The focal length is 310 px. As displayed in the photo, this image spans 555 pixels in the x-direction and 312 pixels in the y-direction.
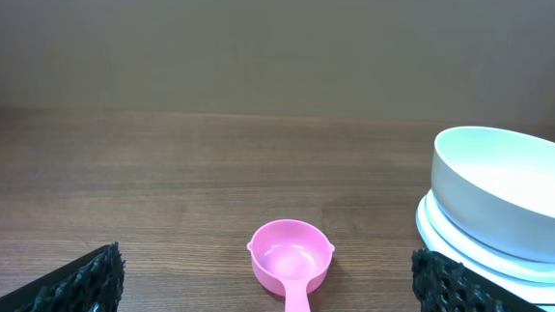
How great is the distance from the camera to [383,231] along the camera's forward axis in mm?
355

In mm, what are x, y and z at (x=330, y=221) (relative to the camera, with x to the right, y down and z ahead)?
(62, 76, 364)

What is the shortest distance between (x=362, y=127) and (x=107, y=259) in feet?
1.808

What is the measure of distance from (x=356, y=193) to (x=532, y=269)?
0.629ft

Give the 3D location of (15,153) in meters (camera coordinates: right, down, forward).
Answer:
(-0.379, -0.004, 0.447)

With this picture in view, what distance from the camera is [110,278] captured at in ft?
0.283

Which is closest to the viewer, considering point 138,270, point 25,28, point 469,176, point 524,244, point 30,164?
point 524,244

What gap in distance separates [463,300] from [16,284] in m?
0.342

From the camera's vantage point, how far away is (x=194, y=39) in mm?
542

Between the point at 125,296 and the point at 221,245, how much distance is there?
9.5cm

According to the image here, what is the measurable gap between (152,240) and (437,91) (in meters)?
0.570

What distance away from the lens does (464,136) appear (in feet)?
1.165

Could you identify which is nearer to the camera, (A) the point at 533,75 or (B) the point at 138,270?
(B) the point at 138,270

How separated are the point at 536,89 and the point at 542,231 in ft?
1.740

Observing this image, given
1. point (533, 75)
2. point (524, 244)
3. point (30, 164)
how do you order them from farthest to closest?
1. point (533, 75)
2. point (30, 164)
3. point (524, 244)

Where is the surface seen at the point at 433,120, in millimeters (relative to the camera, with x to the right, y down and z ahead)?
(322, -73, 644)

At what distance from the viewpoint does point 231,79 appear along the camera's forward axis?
58.1 cm

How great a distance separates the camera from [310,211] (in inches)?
14.86

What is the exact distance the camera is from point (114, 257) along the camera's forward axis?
0.292ft

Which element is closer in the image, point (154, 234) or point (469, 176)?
point (154, 234)

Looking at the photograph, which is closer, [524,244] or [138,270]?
[524,244]

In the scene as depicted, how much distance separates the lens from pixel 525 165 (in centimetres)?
35.0

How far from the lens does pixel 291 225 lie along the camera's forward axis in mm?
315
